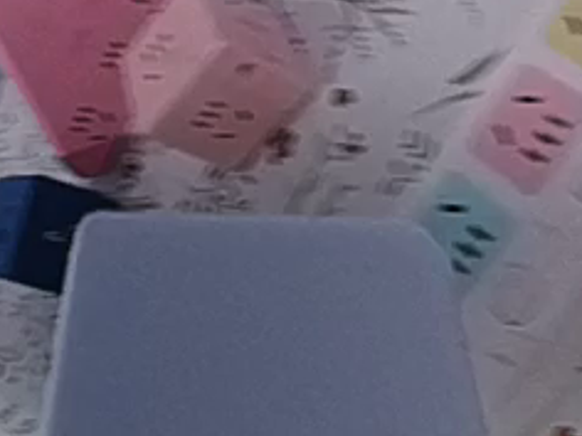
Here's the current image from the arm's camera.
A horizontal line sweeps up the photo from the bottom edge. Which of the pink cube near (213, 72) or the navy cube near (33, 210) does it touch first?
the navy cube
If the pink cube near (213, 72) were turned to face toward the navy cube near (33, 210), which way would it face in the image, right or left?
left
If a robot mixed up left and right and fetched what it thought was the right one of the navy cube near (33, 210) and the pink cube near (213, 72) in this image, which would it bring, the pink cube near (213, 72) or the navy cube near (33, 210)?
the navy cube
